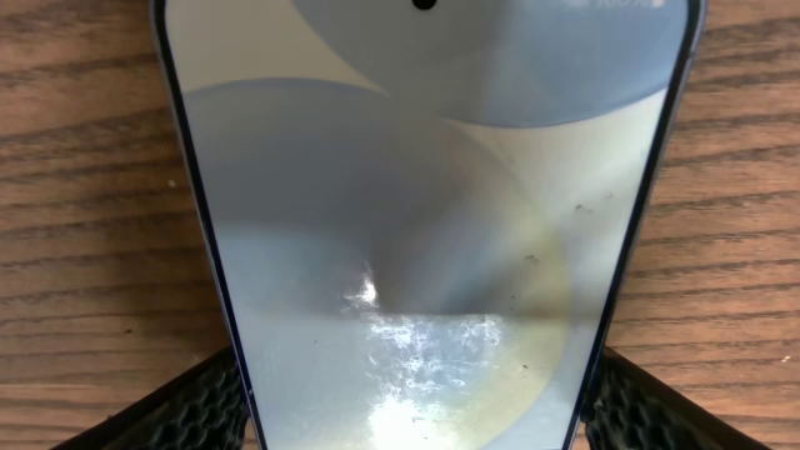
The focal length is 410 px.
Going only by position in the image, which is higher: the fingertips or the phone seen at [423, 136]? The phone seen at [423, 136].
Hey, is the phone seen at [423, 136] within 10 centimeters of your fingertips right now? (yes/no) Yes.
